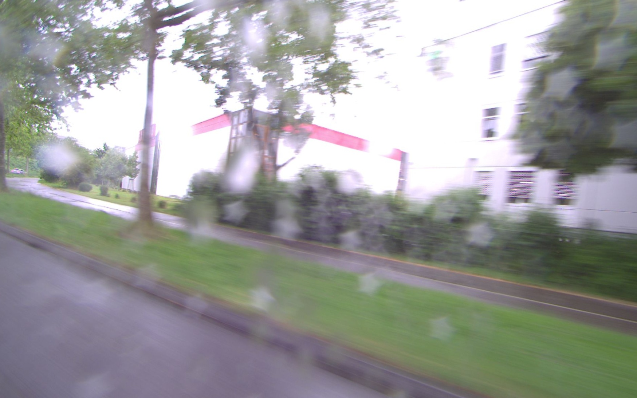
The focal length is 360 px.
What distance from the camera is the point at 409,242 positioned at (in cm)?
1288

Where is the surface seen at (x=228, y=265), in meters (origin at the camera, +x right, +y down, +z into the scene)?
(-1.77, 1.27, 7.11)

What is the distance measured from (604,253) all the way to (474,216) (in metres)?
3.61

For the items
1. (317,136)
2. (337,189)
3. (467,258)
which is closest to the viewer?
(467,258)

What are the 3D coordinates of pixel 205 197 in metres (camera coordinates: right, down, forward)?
(-5.76, -0.03, 18.48)

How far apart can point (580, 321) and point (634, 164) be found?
17.1 feet

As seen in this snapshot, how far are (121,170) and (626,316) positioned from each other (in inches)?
2238

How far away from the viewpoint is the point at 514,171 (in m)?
21.3

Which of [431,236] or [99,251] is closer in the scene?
[99,251]

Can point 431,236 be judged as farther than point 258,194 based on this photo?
No

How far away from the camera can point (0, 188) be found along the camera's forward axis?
18.5 m

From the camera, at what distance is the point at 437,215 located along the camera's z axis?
1186cm

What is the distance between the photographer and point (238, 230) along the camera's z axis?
1563cm

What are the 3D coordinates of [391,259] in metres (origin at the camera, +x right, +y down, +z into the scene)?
(2.43, 1.94, 11.79)

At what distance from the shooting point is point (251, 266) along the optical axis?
7.35 m

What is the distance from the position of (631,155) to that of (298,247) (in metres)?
9.35

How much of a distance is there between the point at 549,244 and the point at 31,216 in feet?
48.8

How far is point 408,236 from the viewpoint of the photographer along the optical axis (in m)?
12.8

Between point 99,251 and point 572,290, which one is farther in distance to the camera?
point 572,290

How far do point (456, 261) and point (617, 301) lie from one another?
4.45 m

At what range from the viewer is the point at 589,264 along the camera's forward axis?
9.52 meters

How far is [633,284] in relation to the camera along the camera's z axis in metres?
9.54

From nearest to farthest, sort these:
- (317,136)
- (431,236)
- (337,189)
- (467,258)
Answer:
1. (467,258)
2. (431,236)
3. (337,189)
4. (317,136)
